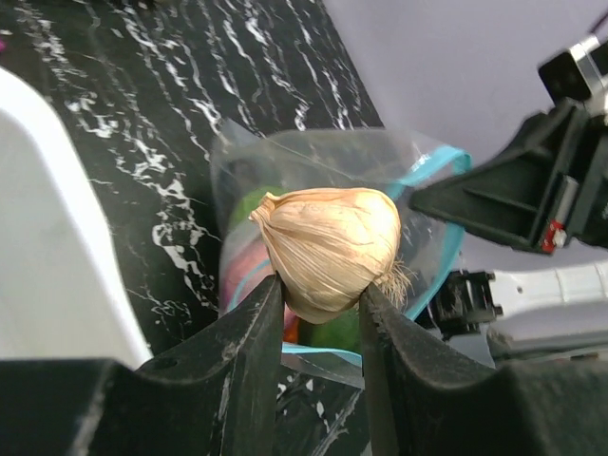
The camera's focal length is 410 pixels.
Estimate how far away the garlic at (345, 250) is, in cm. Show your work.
True size: about 4.3 cm
Endpoints: (271, 261), (399, 242)
Apparent size = sqrt((399 - 271)^2 + (261 - 242)^2) = 129 px
Depth = focal length * true size / apparent size = 410 * 4.3 / 129 = 13.7 cm
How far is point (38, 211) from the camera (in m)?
0.211
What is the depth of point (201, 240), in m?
0.419
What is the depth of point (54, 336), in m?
0.247
